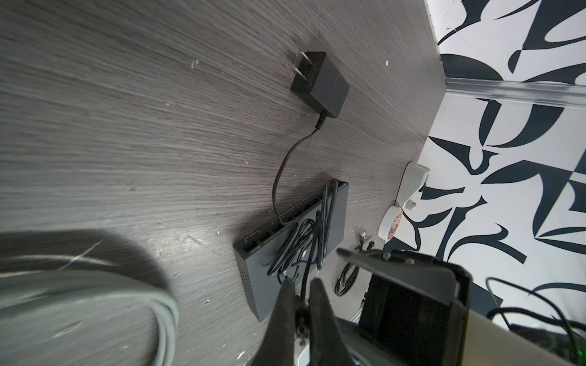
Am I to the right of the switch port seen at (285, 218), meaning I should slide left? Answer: Yep.
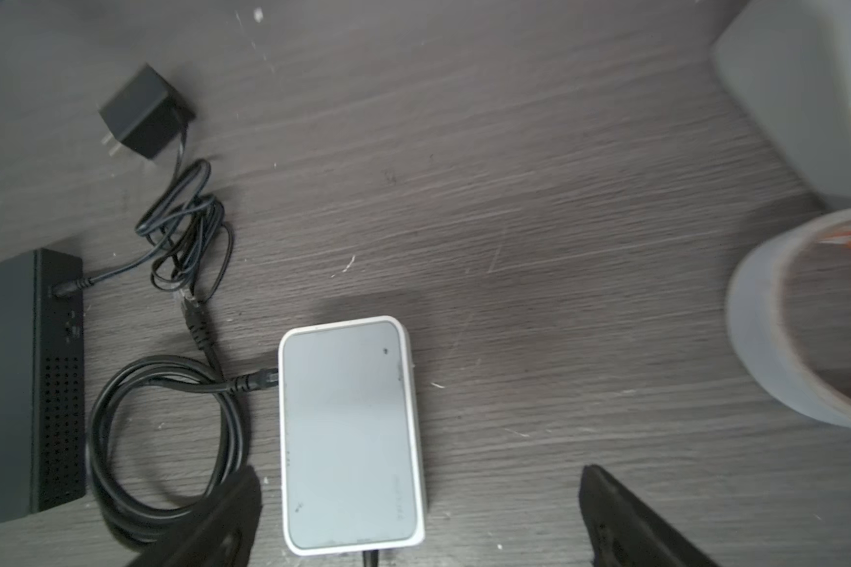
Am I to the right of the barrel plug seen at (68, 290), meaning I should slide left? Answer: Yep.
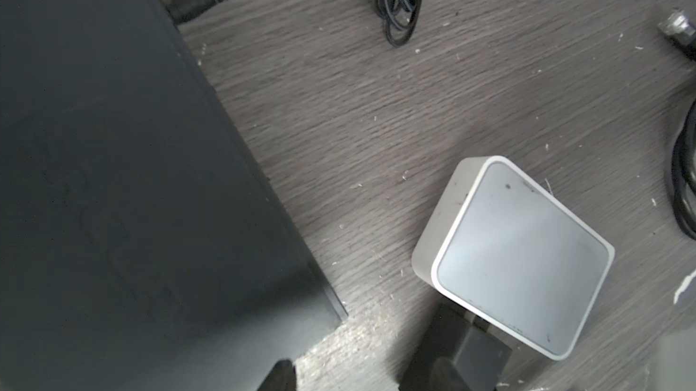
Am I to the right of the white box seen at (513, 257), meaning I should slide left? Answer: Nope.
